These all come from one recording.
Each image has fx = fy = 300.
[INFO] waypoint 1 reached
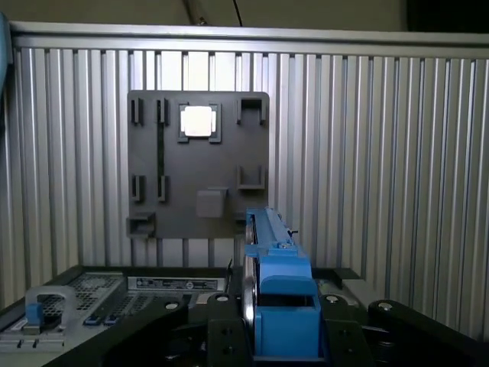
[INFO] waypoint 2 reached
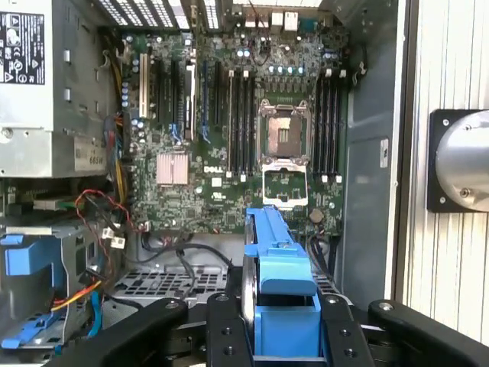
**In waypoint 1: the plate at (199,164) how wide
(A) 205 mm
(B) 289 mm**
(A)

